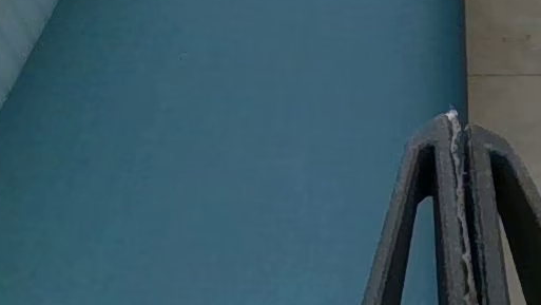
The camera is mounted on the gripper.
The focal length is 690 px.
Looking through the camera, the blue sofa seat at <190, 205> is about 27.9 in away.
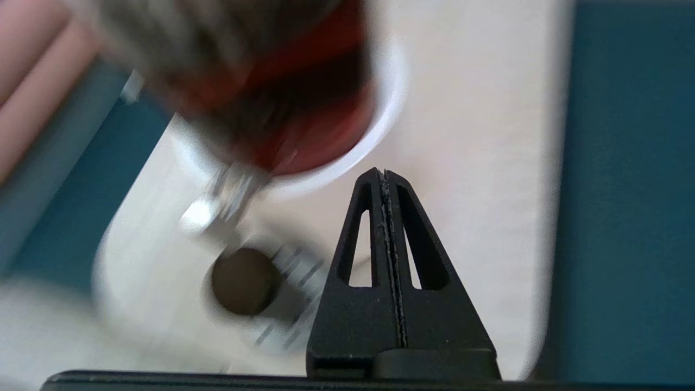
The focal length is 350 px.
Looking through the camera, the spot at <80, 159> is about 43.6 in away.
